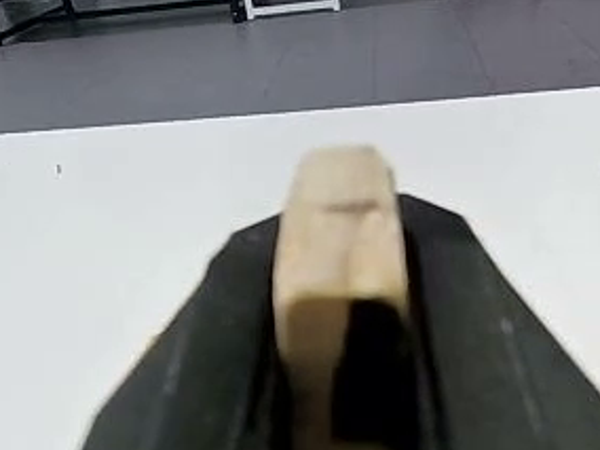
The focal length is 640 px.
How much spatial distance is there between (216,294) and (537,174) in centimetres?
30.2

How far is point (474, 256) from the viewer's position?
7.2cm

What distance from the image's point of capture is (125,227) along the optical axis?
0.353 metres

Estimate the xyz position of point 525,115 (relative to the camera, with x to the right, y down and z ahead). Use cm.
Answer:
(14.0, -6.9, 39.5)

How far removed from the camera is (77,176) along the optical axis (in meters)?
0.413

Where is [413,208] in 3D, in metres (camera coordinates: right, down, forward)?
(0.014, -0.002, 0.080)

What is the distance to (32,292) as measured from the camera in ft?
1.021

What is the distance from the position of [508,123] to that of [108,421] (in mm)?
367

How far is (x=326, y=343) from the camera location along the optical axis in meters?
0.065

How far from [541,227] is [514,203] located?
0.023 metres

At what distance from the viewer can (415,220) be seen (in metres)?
0.078

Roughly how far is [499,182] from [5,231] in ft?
0.903

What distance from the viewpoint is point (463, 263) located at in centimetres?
7.0

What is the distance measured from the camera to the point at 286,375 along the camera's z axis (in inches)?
2.62

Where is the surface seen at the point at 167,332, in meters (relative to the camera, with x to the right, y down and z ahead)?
(-0.014, 0.011, 0.066)

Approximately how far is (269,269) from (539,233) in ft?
0.815

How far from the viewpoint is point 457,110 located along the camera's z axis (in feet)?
1.348
